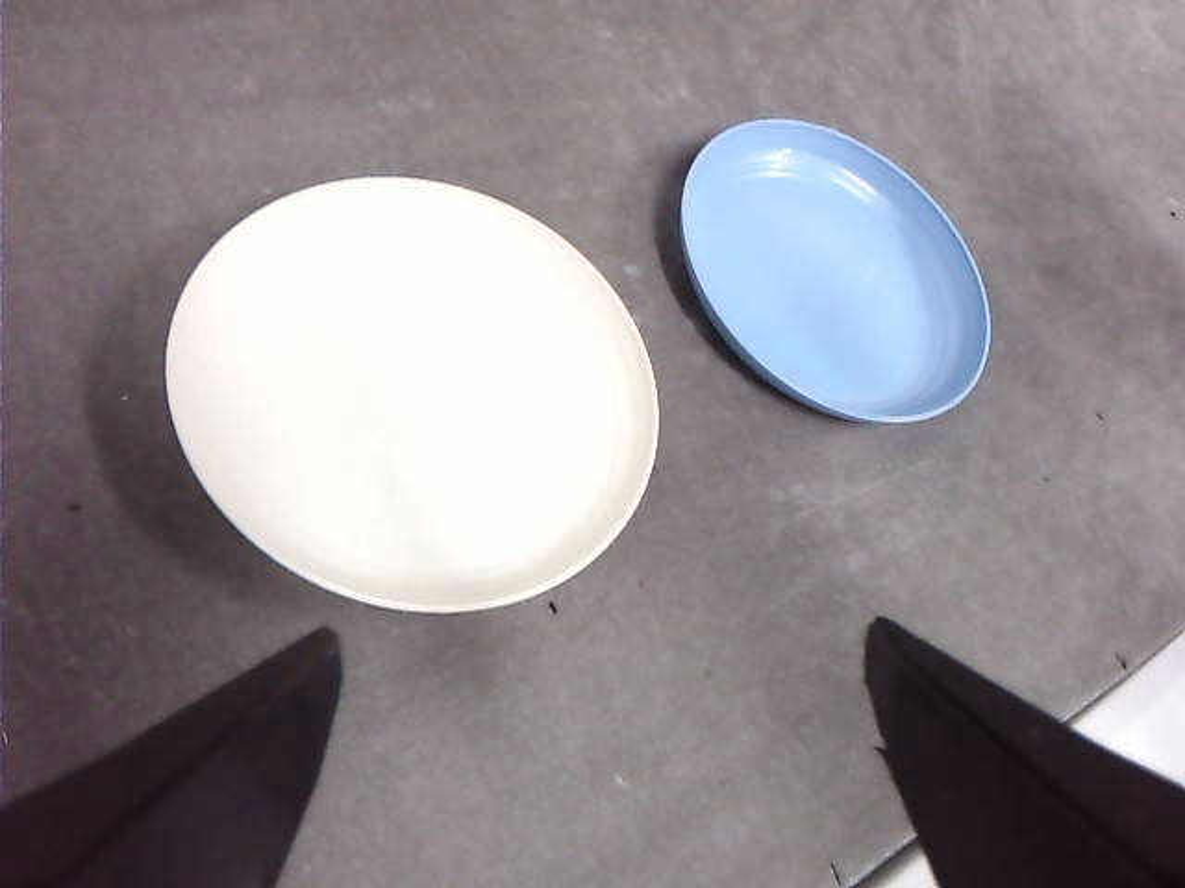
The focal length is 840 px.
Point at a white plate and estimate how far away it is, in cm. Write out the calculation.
Position in the image: (410, 389)
Edge pixels: (188, 283), (635, 506)
Apparent size = sqrt((635 - 188)^2 + (506 - 283)^2) = 500 px
True size: about 20.0 cm
Depth = focal length * true size / apparent size = 840 * 20.0 / 500 = 33.6 cm
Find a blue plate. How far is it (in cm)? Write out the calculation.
Position in the image: (835, 269)
Edge pixels: (703, 146), (960, 402)
Apparent size = sqrt((960 - 703)^2 + (402 - 146)^2) = 363 px
True size: about 20.4 cm
Depth = focal length * true size / apparent size = 840 * 20.4 / 363 = 47.2 cm
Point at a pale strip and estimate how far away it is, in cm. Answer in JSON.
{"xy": [1111, 713], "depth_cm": 44.1}
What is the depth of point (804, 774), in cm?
36.5
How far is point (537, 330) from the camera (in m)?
0.41
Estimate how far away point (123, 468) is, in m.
0.32
